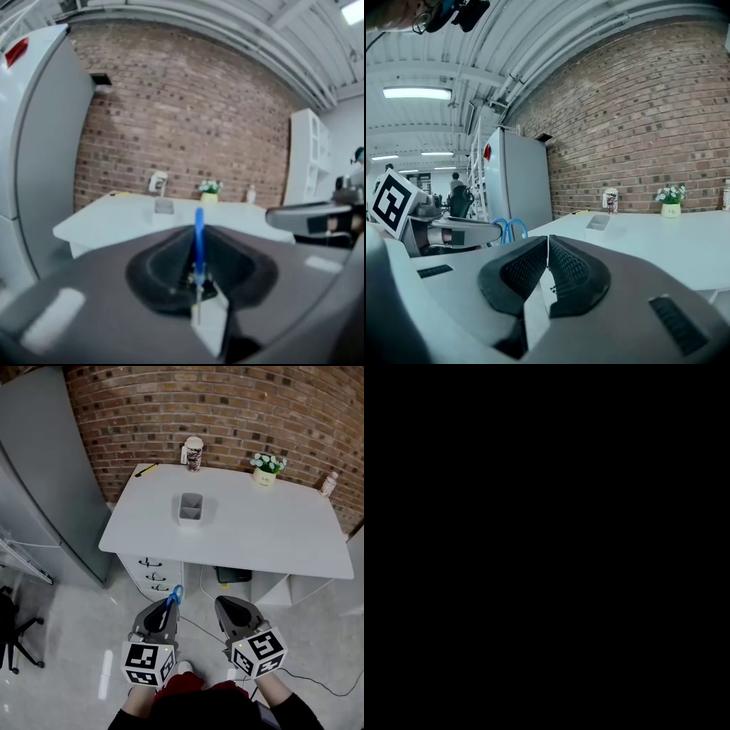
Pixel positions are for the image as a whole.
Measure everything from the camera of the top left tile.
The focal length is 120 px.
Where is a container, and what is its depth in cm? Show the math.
Position in the image: (163, 207)
Edges: (152, 214), (174, 214)
Size in the image = 174 - 152 = 22 px
Real size ~ 8.4 cm
Distance from the camera = focal length * real size / size in the image = 120 * 8.4 / 22 = 45.8 cm
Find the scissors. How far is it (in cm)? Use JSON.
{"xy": [198, 236], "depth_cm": 10.3}
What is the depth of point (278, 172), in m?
1.289
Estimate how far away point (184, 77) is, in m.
0.918
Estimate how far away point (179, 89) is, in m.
0.907
